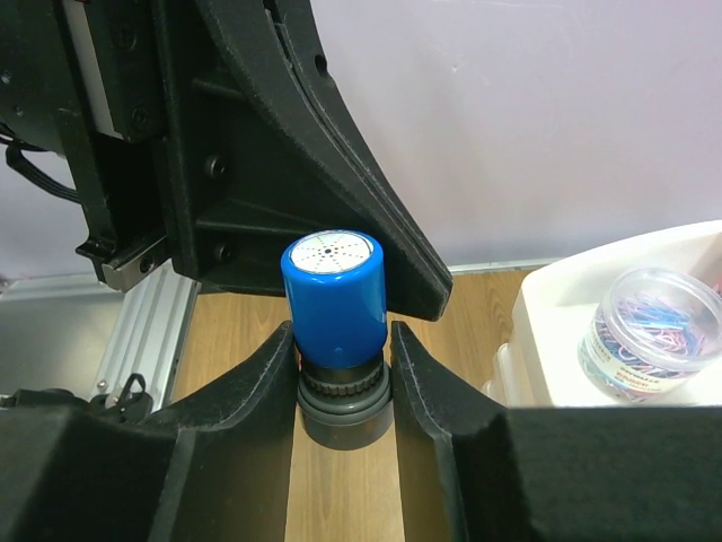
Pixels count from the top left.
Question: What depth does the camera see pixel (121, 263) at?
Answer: Estimated at 124 mm.

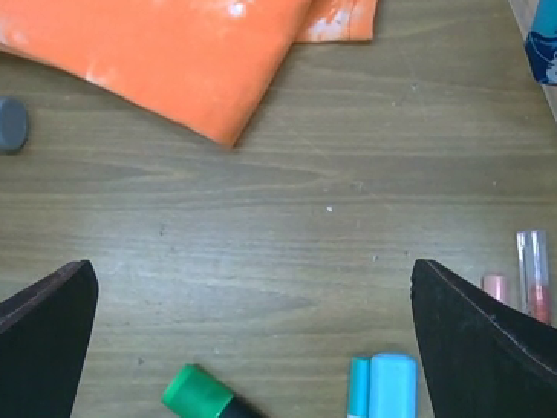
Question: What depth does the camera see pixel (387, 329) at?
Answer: Estimated at 333 mm.

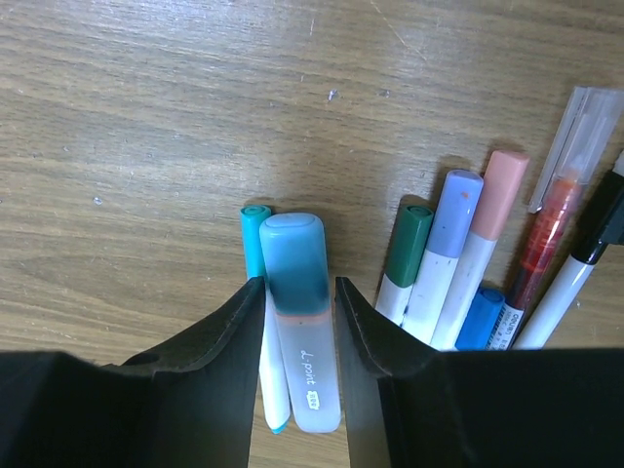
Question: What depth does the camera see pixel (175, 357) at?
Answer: Estimated at 75 mm.

